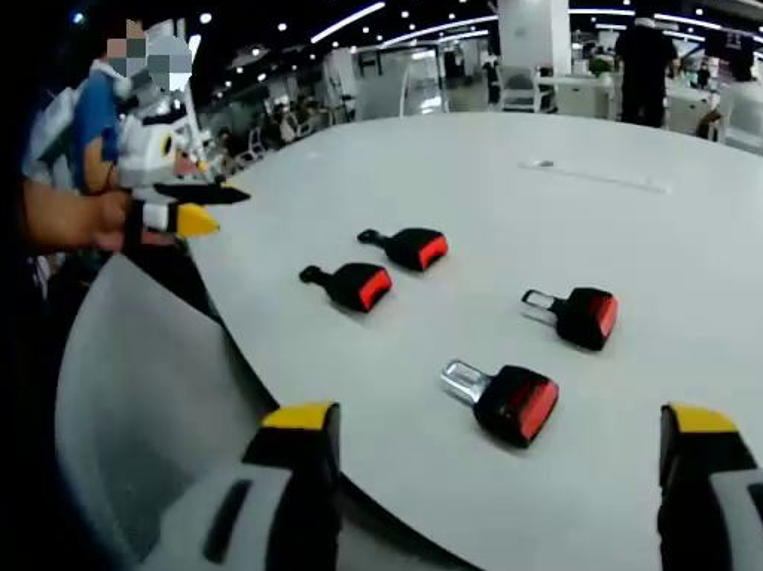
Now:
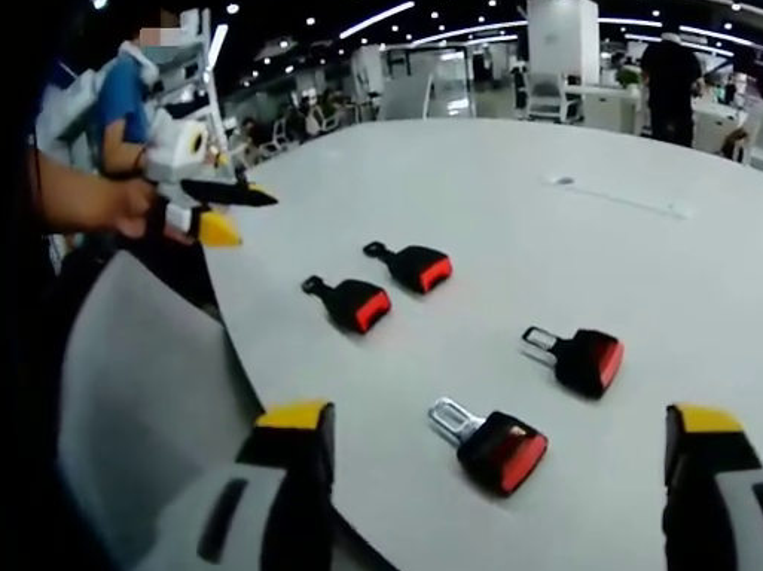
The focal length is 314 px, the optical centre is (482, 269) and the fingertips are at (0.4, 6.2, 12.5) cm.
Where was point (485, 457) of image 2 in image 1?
[501, 410]
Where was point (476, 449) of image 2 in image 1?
[491, 404]
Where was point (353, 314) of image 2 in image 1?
[355, 294]
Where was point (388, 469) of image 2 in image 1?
[405, 434]
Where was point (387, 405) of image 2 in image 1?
[397, 374]
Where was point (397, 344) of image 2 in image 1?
[402, 318]
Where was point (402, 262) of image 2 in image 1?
[397, 244]
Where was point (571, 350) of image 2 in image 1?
[569, 308]
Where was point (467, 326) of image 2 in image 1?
[468, 295]
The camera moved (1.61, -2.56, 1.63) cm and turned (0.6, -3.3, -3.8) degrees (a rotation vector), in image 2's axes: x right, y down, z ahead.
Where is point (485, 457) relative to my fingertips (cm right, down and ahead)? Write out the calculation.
Match in image 1: (501, 410)
Lens distortion: too large to triangulate
Estimated depth ≈ 17.5 cm
Right of the camera ≈ 0.2 cm
Down from the camera ≈ 12.0 cm
From the fingertips = (right, down, depth) - fingertips = (0.2, 12.0, 17.5) - (0.4, 6.2, 12.5) = (-0.2, 5.8, 5.0) cm
Between the fingers? no
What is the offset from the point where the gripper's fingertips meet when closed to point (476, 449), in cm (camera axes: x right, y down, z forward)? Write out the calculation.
Match in image 1: (491, 404)
Lens distortion: too large to triangulate
Estimated depth ≈ 18.1 cm
Right of the camera ≈ -0.4 cm
Down from the camera ≈ 11.8 cm
From the fingertips = (right, down, depth) - fingertips = (-0.4, 11.8, 18.1) - (0.4, 6.2, 12.5) = (-0.8, 5.6, 5.6) cm
Between the fingers? no
